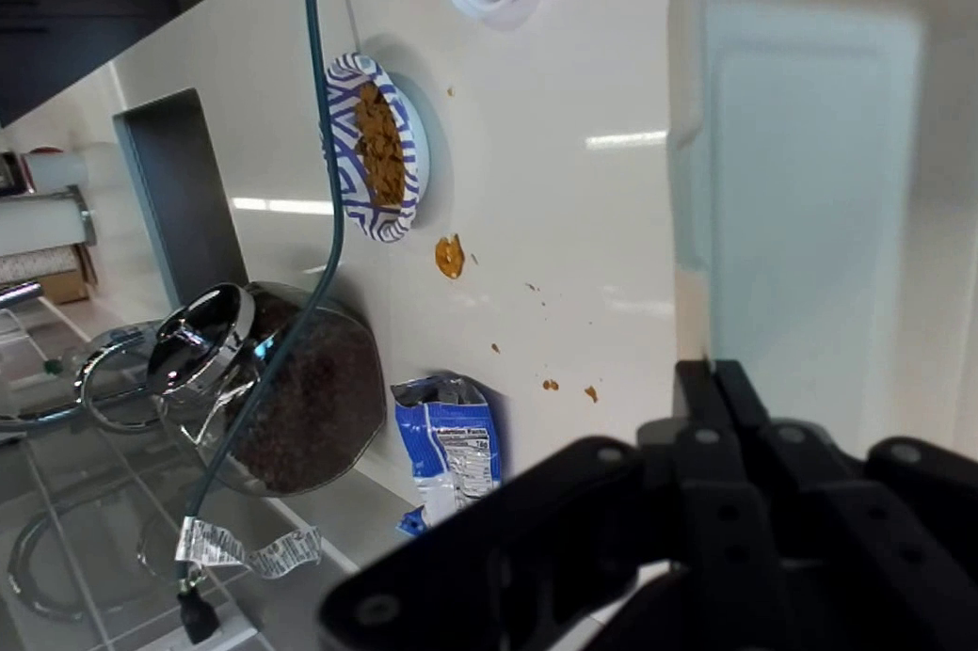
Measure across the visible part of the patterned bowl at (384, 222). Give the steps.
Physical size ≈ 14.3 cm
Edge pixels: (367, 56), (394, 240)
Size in pixels = √((394 - 367)² + (240 - 56)²) = 186 px
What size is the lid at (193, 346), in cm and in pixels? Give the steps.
Physical size ≈ 12.8 cm
Edge pixels: (162, 396), (234, 284)
Size in pixels = √((234 - 162)² + (396 - 284)²) = 133 px
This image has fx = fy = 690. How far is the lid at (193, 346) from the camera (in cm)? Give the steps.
Distance = focal length · physical size / size in pixels = 690 · 12.8 / 133 = 66.4 cm
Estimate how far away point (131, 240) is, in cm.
160.5
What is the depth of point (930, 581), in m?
0.083
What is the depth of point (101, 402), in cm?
106.5
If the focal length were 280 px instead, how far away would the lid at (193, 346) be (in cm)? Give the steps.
Distance = focal length · physical size / size in pixels = 280 · 12.8 / 133 = 26.9 cm
